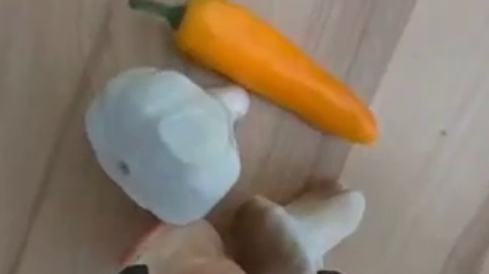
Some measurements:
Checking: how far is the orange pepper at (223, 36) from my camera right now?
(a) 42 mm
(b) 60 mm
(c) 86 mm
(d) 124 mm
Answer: d
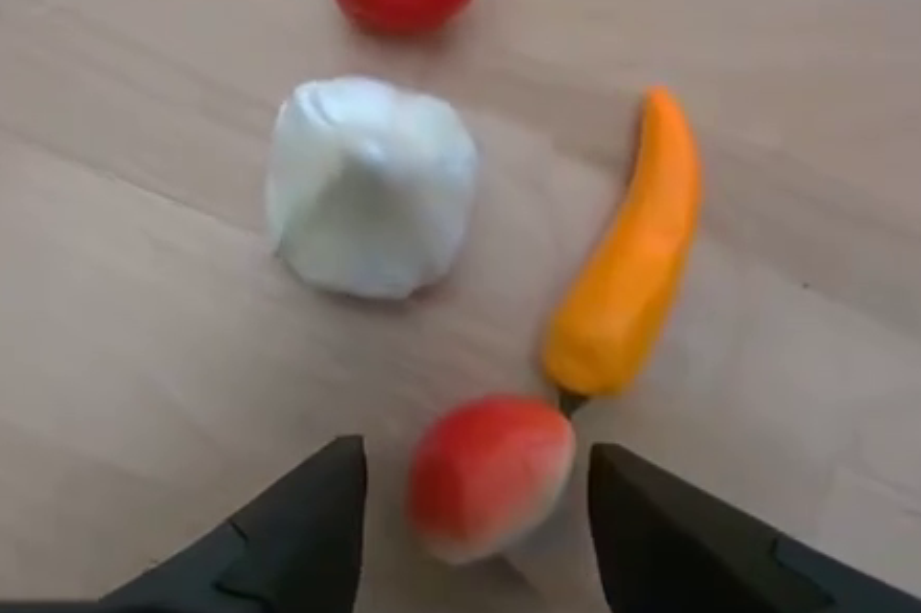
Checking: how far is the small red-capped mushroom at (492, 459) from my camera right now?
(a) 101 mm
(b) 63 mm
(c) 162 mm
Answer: a
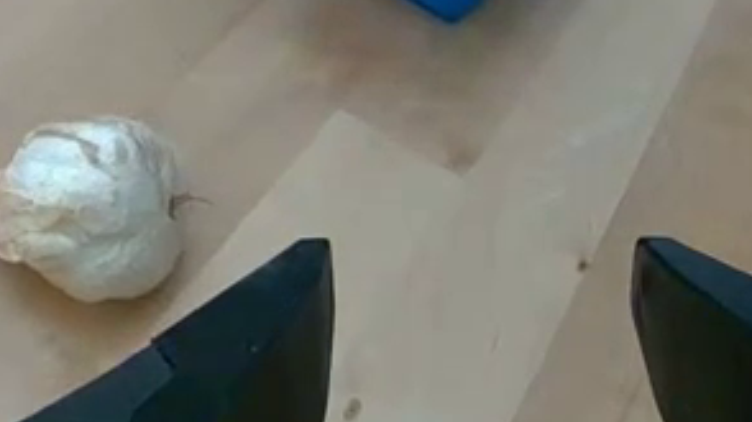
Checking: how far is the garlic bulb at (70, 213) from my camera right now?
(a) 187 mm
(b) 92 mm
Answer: a
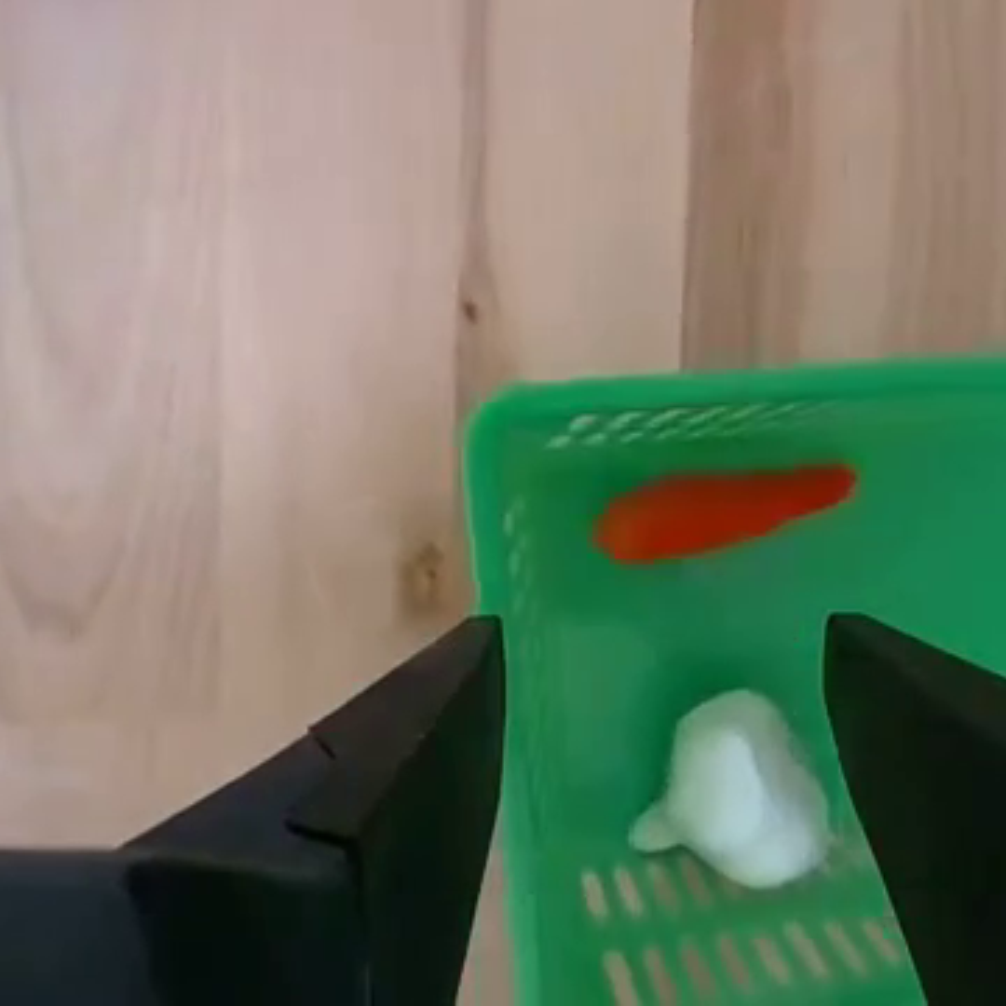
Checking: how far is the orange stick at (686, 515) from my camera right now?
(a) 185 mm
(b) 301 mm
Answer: a
